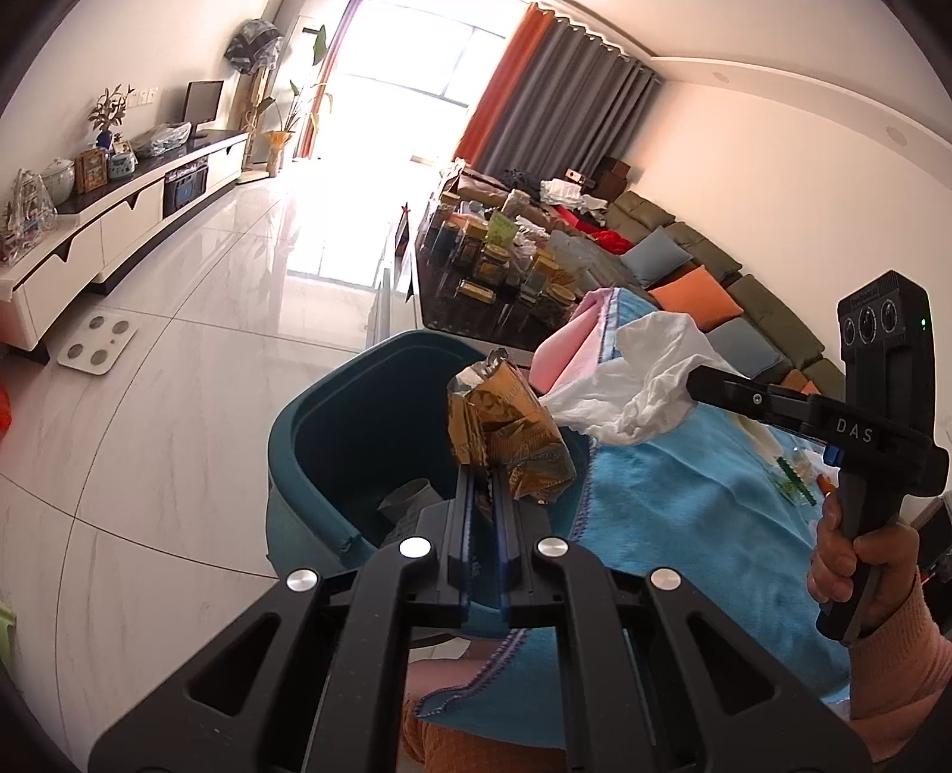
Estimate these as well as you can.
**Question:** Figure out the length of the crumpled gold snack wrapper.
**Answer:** 6 cm

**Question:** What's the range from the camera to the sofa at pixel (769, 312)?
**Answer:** 150 cm

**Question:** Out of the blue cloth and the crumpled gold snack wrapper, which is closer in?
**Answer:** the crumpled gold snack wrapper

